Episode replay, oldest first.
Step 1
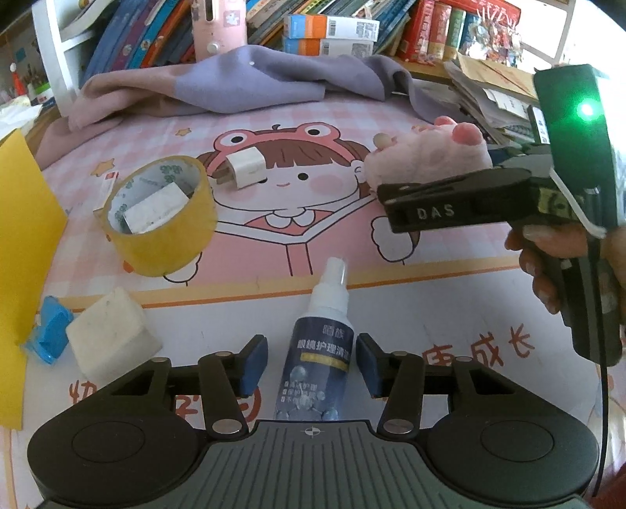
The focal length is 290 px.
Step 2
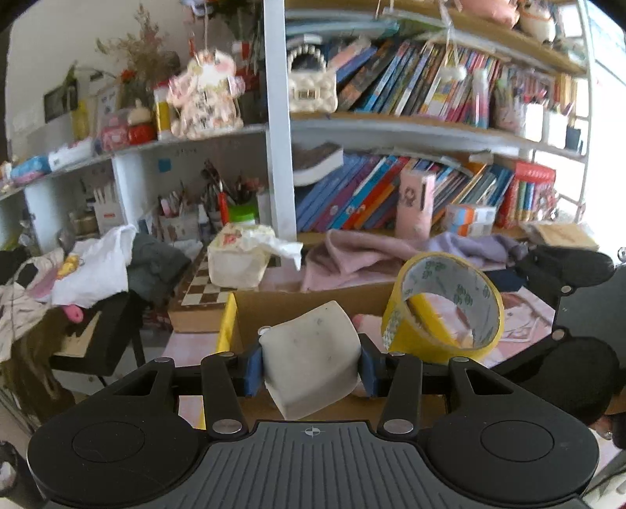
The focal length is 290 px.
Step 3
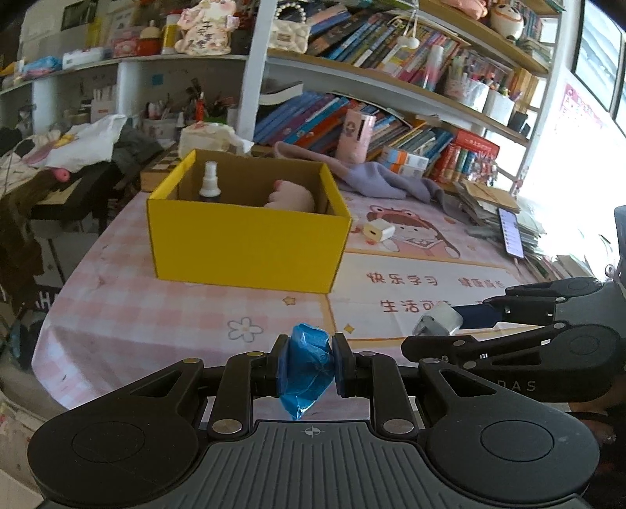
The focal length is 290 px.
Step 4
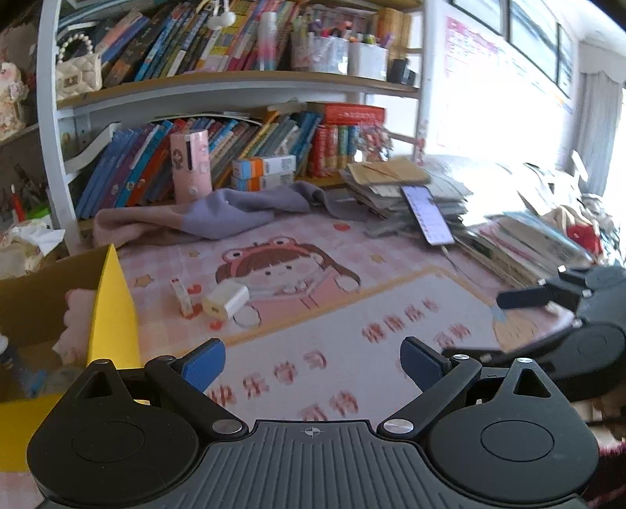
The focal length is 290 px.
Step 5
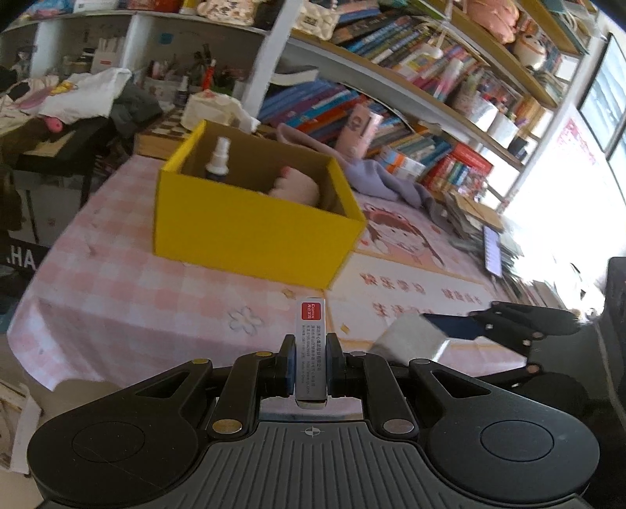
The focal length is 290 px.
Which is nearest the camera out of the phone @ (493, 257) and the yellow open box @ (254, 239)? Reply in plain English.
The yellow open box is closest.

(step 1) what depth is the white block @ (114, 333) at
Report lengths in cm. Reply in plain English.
Somewhere near 13.5 cm.

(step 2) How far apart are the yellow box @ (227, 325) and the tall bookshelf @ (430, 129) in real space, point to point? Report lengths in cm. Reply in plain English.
About 62.1 cm.

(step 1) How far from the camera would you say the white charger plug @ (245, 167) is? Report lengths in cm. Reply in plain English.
Close to 22.9 cm.

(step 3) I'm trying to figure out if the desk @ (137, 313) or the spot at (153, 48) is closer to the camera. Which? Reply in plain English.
It looks like the desk @ (137, 313) is nearer.

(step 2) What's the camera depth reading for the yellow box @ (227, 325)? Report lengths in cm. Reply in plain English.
Maybe 30.3 cm.

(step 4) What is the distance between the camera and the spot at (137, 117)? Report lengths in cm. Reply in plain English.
Maybe 60.5 cm.

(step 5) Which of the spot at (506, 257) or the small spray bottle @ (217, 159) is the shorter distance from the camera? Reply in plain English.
Going with the small spray bottle @ (217, 159).

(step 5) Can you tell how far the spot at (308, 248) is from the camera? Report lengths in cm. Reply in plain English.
Somewhere near 34.3 cm.

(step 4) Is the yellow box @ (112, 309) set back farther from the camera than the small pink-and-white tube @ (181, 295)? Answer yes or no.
no

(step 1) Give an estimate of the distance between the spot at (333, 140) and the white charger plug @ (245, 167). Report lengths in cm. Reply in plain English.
Looks like 11.8 cm.

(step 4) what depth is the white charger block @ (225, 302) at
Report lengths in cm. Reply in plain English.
The camera is 35.2 cm from the white charger block @ (225, 302).

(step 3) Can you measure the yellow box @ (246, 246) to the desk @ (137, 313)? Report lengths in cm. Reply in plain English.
Roughly 15.6 cm.

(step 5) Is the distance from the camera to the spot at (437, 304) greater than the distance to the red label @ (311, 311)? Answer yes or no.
yes

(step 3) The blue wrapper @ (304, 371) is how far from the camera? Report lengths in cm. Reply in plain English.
It's roughly 12.0 cm from the lens.

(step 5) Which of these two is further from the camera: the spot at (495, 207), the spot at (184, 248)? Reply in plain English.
It's the spot at (495, 207).

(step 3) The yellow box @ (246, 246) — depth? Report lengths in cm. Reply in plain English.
About 33.2 cm from the camera.

